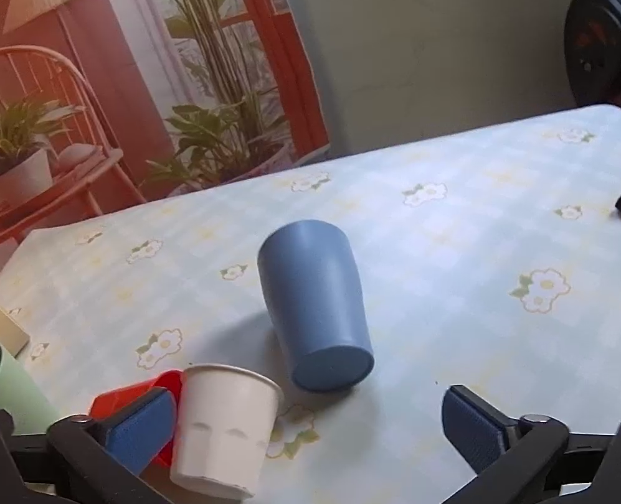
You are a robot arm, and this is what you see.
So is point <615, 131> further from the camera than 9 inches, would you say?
yes
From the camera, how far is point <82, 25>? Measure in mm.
803 millimeters
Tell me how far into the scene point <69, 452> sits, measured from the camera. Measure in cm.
7.4 centimeters
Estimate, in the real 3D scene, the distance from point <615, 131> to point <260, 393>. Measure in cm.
49.1 centimeters
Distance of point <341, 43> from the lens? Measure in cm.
132.1 centimeters
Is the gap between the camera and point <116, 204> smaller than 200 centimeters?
yes
